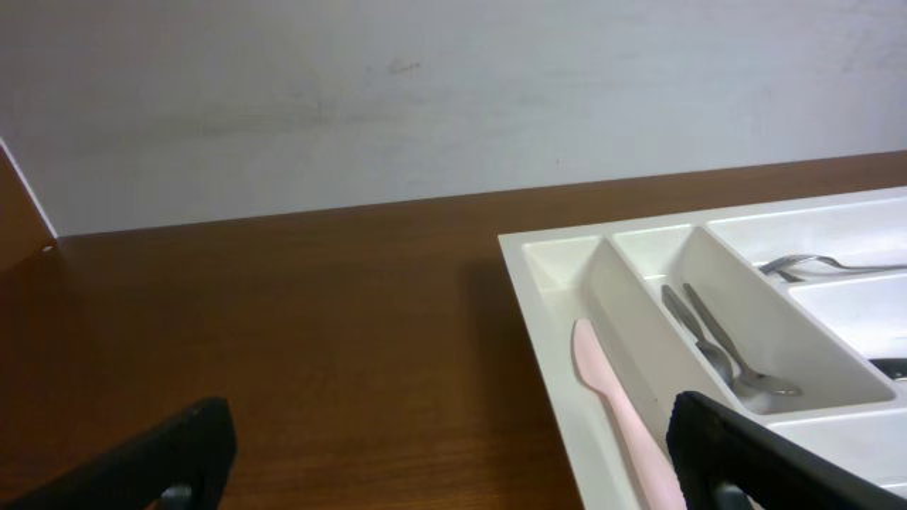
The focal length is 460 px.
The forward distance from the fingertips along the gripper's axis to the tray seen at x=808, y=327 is 16.7 cm.
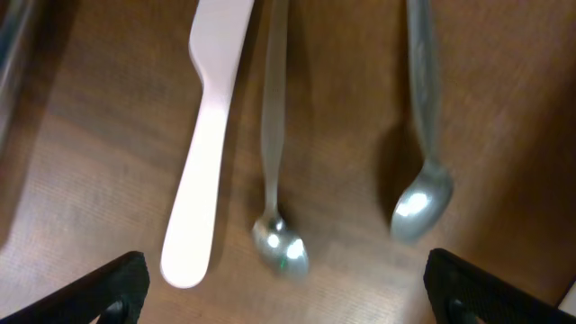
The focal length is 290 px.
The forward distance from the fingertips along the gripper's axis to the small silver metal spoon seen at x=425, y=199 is 3.6 cm.
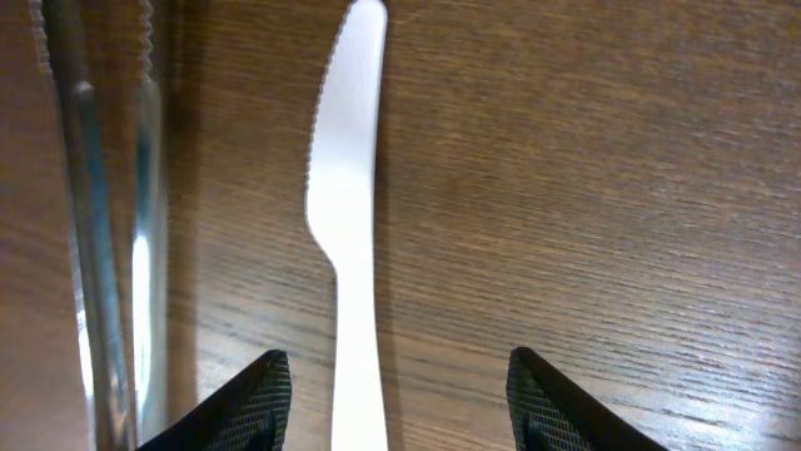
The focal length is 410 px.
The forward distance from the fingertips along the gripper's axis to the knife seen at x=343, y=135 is 6.0 cm.
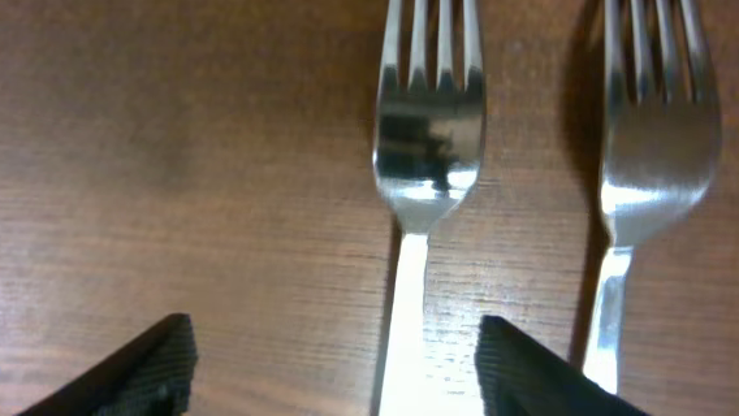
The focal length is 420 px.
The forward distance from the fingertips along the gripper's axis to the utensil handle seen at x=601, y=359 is 2.4 cm.
